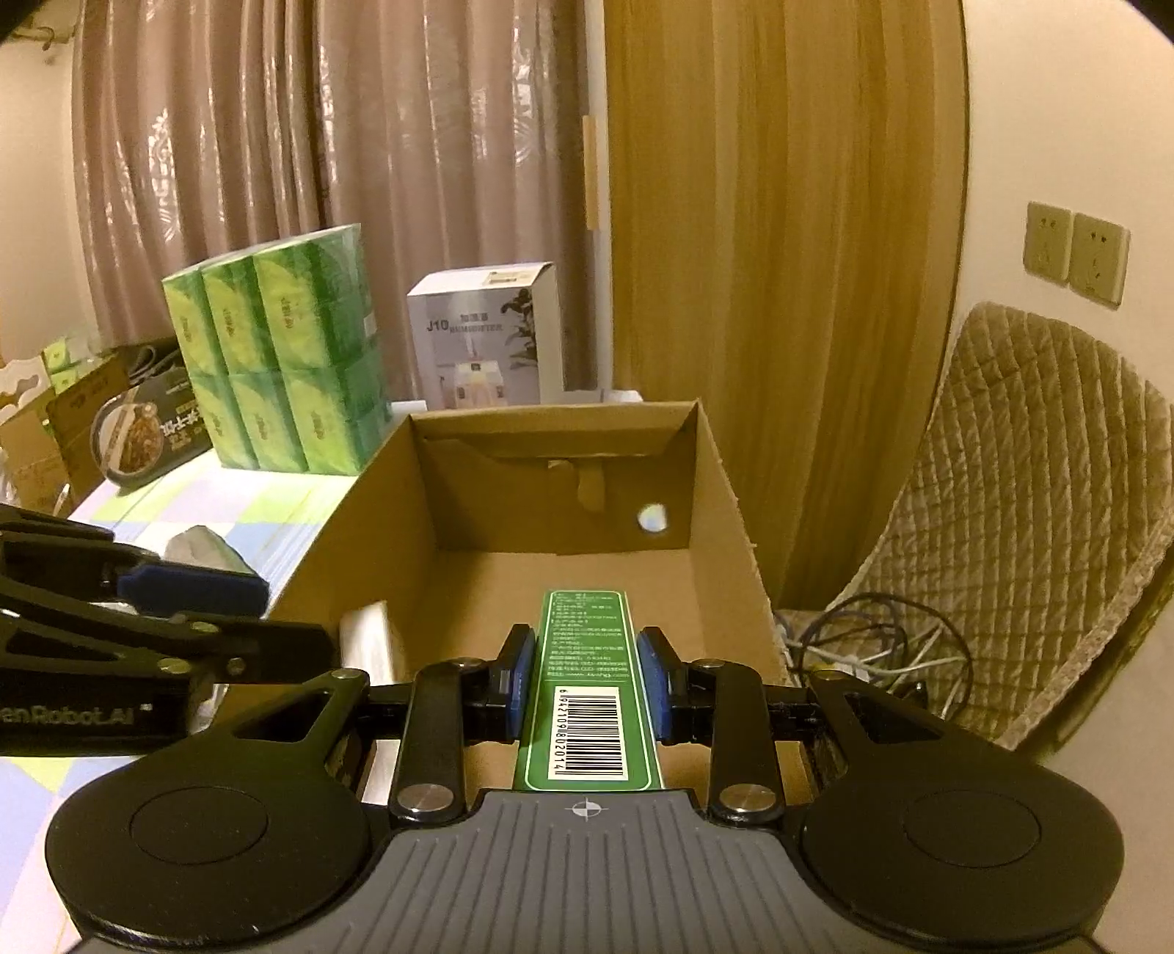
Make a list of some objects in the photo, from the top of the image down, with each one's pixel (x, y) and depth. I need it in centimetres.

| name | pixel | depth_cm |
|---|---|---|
| white product box | [483, 336] | 52.8 |
| black food package | [141, 434] | 56.3 |
| open cardboard box | [462, 523] | 43.1 |

